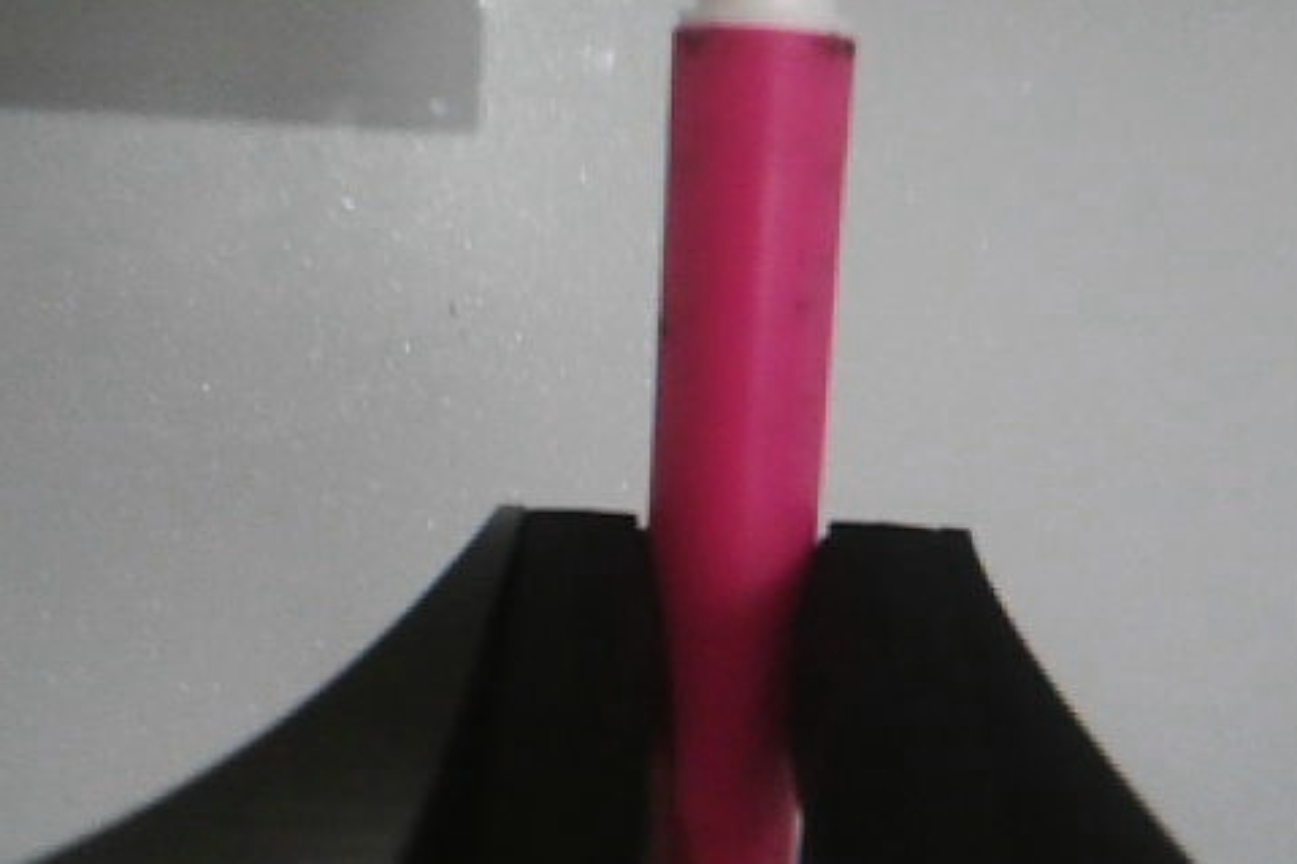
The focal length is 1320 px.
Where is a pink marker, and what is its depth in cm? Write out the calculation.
Position in the image: (759, 55)
Edge pixels: (654, 492), (816, 500)
Apparent size = √((816 − 654)² + (500 − 492)²) = 162 px
Real size ≈ 1.3 cm
Distance = focal length × real size / apparent size = 1320 × 1.3 / 162 = 10.6 cm
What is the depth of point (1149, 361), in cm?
25.7
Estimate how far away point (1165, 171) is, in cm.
26.5
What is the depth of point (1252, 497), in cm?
25.3
